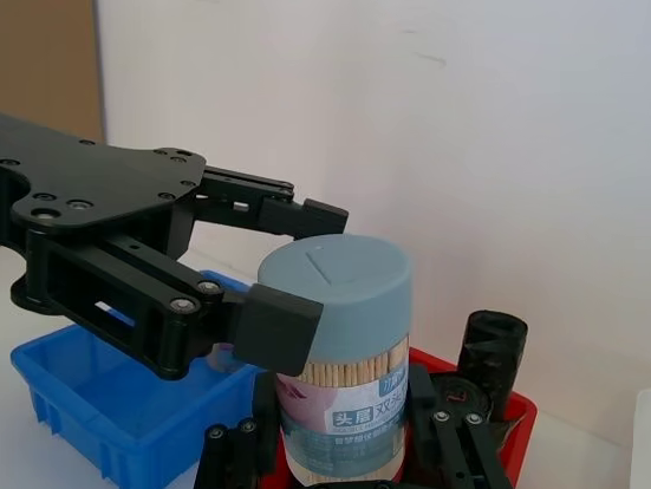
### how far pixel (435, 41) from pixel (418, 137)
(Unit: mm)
98 millimeters.

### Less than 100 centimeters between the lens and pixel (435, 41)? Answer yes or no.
Yes.

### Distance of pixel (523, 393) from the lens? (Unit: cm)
52.3 centimeters.

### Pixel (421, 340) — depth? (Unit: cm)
58.2 centimeters.

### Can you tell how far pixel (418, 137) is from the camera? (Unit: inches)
20.1 inches.

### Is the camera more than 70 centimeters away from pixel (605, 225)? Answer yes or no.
No.

